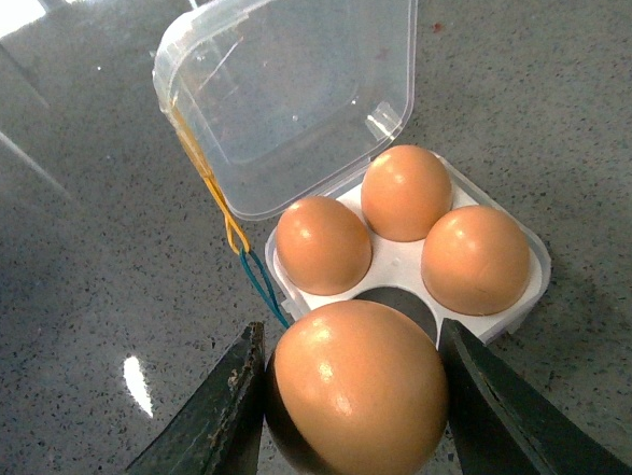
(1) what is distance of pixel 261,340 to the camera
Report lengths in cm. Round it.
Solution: About 9 cm from the camera.
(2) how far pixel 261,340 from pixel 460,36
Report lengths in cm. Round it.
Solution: It comes to 32 cm.
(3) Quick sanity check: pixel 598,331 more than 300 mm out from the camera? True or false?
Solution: false
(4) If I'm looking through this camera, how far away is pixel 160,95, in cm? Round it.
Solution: It's about 14 cm away.
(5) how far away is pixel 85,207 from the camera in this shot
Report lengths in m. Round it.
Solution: Estimated at 0.31 m.
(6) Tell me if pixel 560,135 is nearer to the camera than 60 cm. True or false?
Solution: true
